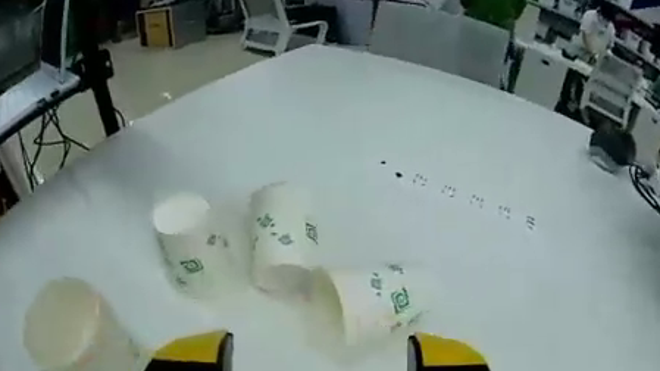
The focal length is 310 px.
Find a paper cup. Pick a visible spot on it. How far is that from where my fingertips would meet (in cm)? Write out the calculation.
Where the fingertips would meet: pixel (343, 310), depth ≈ 12.8 cm
Paper cup: pixel (284, 236), depth ≈ 25.4 cm
Forward = object depth − fingertip depth = 25.4 − 12.8 = 12.6 cm
Right of the fingertips ≈ -3.9 cm
Down from the fingertips ≈ -1.2 cm
Total distance = √(forward² + right² + down²) = √(12.6² + (-3.9)² + (-1.2)²) = 13.2 cm
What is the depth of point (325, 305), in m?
0.263
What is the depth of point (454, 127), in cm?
54.8
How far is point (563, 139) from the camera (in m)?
0.559
